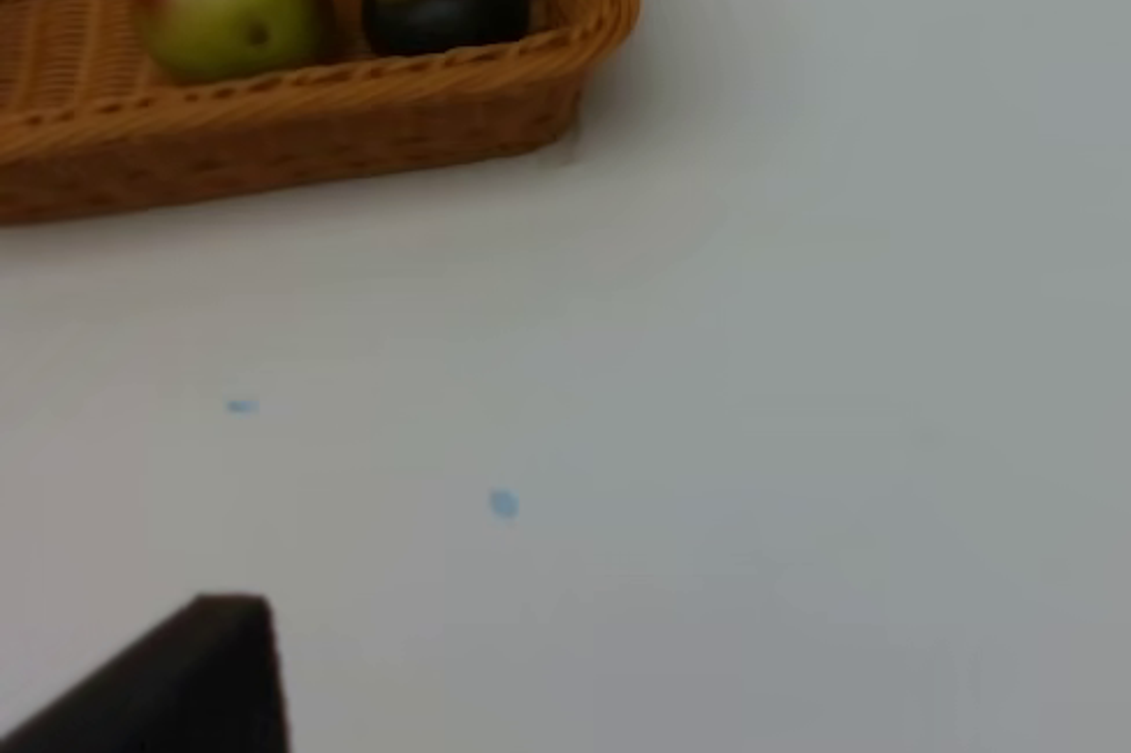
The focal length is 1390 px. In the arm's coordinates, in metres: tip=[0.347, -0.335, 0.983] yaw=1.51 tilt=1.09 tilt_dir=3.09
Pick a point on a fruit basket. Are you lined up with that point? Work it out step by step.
Fruit basket: pixel (100, 137)
Spot straight below the gripper: below the image
Gap right in the image ≈ -0.223 m
Gap up in the image ≈ 0.297 m
Image right, in the arm's axes = (cos(yaw), sin(yaw)) = (cos(1.51), sin(1.51)) = (0.061, 0.998)
Image up, in the arm's axes = (-sin(yaw), cos(yaw)) = (-0.998, 0.061)
Move = gap right × image right + gap up × image up = -0.223 × (0.061, 0.998) + 0.297 × (-0.998, 0.061) = (-0.310, -0.204) m
Target = tip + move = (0.347, -0.335) + (-0.310, -0.204) = (0.037, -0.539) m
Length of the move = √((-0.310)² + (-0.204)²) = 0.371 m
Lined up (within 0.02 m)? 0.371 ≥ 0.02, so no
